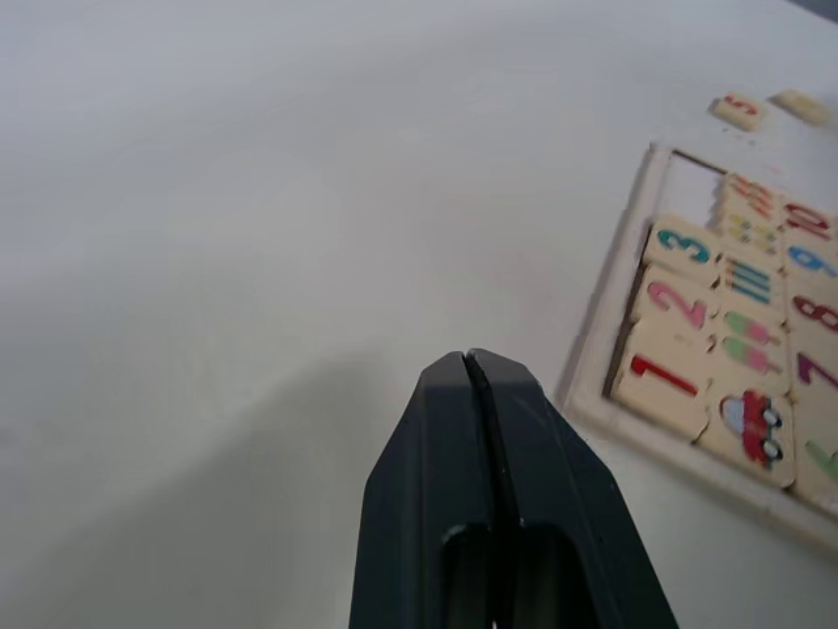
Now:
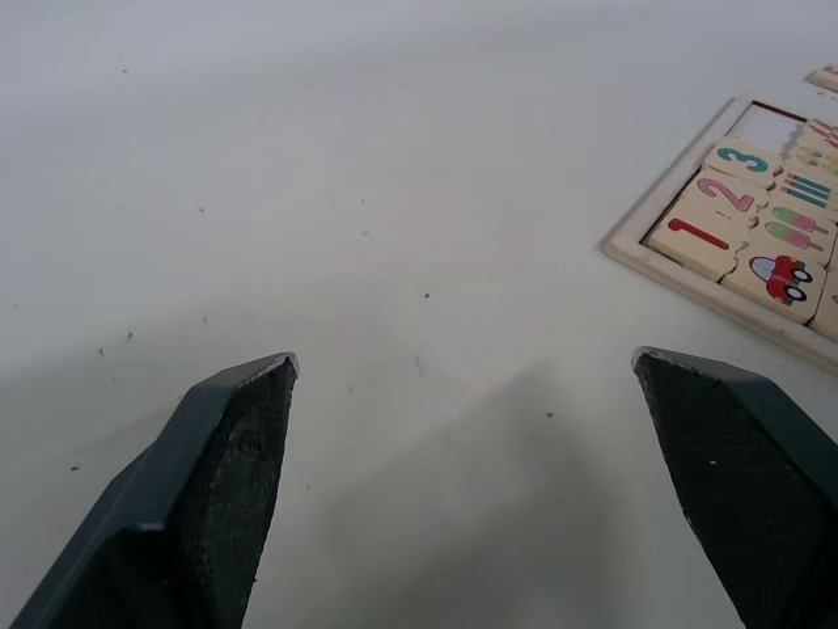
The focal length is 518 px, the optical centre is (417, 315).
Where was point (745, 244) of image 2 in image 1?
[711, 381]
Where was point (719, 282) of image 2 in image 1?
[694, 445]
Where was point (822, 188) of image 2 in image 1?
[761, 275]
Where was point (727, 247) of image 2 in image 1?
[695, 391]
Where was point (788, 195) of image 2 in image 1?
[734, 293]
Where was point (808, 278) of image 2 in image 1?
[777, 421]
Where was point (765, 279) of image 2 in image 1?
[739, 434]
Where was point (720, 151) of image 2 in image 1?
[660, 235]
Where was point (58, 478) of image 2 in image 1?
out of view
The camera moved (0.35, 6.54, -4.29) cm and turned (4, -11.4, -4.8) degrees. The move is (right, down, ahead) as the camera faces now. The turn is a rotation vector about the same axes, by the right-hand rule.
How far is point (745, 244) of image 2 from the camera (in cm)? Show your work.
Match in image 1: (711, 381)
Lens distortion: small
Corrected for the turn = (711, 381) rotated by (-4, 11.4, 4.8) degrees = (863, 465)
Shift in y = 465 - 244 = 221 px
Pixels from centre = 465 - 315 = 150 px
Depth = (focal length × move down - pixels from centre × move ahead) / shift = (518 × 6.54 - 150 × (-4.29)) / 221 = (3387.72 - (-643.5)) / 221 = 4031.22 / 221 = 18.2 cm
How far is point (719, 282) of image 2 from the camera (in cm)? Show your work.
Match in image 1: (694, 445)
Lens distortion: small
Corrected for the turn = (694, 445) rotated by (-4, 11.4, 4.8) degrees = (837, 538)
Shift in y = 538 - 282 = 256 px
Pixels from centre = 538 - 315 = 223 px
Depth = (focal length × move down - pixels from centre × move ahead) / shift = (518 × 6.54 - 223 × (-4.29)) / 256 = (3387.72 - (-956.67)) / 256 = 4344.39 / 256 = 17.0 cm
